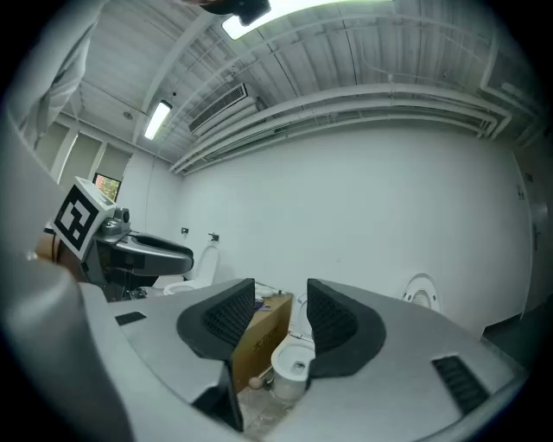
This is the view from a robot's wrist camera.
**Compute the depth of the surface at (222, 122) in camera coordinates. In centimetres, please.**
About 154.2cm

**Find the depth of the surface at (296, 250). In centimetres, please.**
About 126.5cm

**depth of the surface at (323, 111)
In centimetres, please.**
About 108.8cm

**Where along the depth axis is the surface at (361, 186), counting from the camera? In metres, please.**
About 1.099m

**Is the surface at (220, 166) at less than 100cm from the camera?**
No

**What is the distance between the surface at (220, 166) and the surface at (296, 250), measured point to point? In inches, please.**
About 85.2in

